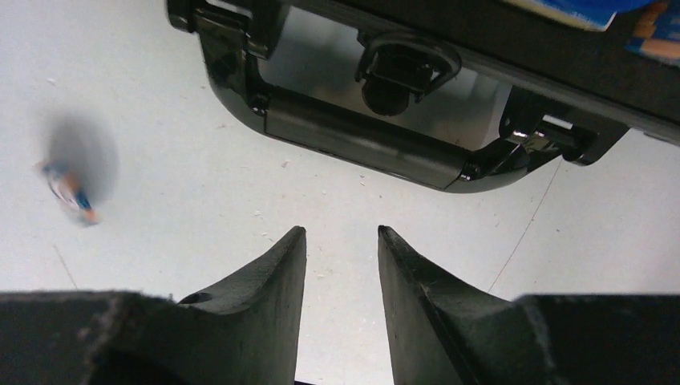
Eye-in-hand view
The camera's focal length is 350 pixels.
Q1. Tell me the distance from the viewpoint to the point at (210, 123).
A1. 17.1 cm

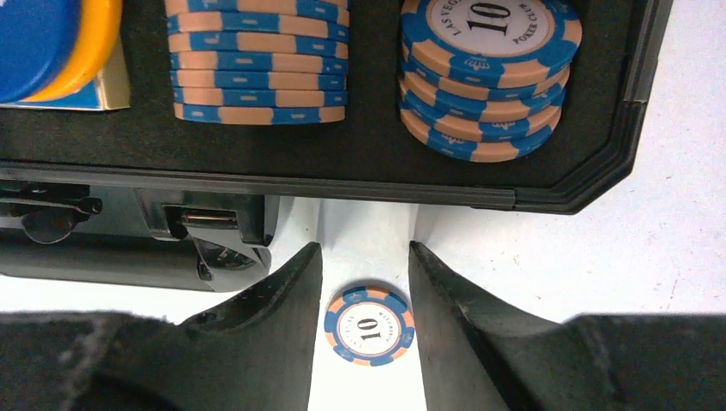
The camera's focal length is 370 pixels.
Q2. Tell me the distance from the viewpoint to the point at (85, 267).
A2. 13.9 cm

